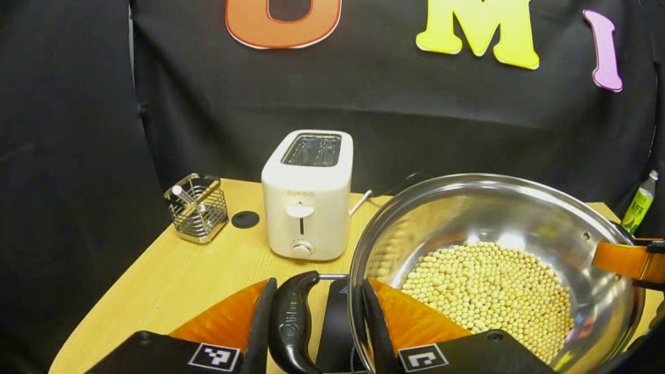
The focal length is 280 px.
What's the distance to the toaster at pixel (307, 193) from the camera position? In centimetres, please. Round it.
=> 32
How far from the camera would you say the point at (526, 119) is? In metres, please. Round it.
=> 0.54
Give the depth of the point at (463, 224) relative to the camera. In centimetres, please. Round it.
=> 23
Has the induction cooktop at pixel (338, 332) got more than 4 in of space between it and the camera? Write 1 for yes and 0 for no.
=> 1
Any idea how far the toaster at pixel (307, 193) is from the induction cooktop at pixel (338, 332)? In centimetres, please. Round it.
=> 18
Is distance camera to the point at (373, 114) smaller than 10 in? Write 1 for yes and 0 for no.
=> 0
